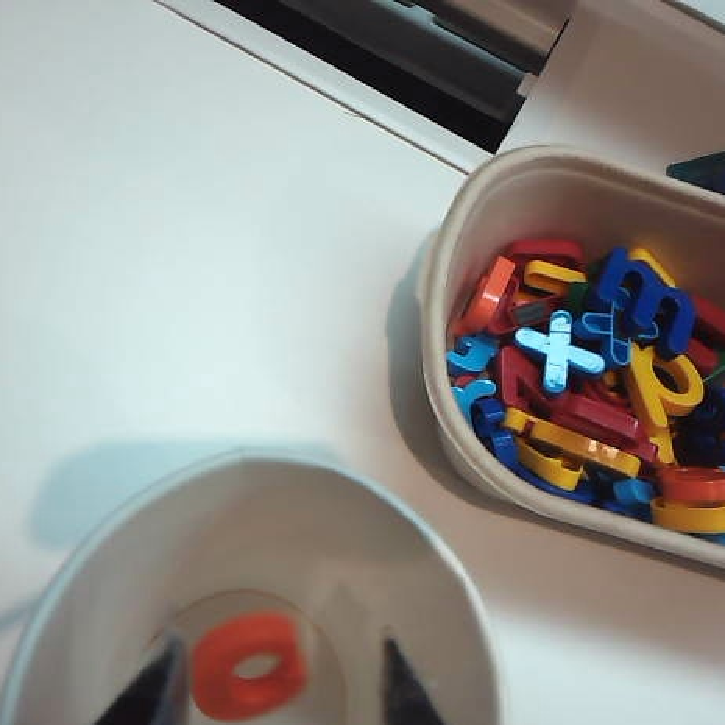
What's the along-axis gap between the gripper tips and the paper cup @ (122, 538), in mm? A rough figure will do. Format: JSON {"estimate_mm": 20}
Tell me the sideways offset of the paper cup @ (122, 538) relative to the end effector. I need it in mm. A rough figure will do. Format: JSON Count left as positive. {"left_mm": 27}
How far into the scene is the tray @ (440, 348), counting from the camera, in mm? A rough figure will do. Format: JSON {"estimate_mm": 177}
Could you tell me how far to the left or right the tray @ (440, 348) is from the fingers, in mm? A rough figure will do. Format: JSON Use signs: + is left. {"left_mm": -30}
